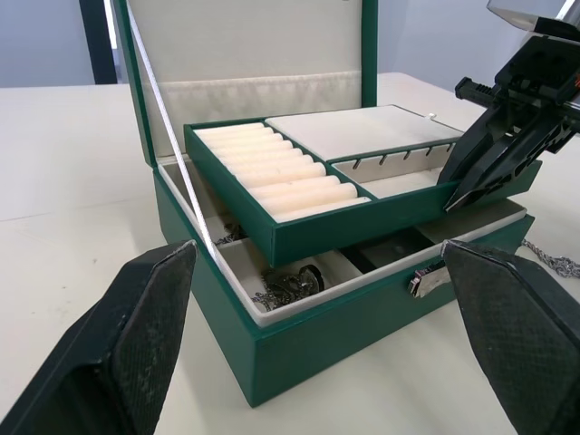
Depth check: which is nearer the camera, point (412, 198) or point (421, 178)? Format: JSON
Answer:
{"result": "point (412, 198)"}
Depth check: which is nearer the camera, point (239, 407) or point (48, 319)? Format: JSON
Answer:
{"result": "point (239, 407)"}
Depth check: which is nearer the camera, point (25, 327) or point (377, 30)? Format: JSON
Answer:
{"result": "point (25, 327)"}
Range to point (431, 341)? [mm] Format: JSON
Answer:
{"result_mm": 216}
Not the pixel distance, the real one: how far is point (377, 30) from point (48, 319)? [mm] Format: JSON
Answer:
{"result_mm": 350}
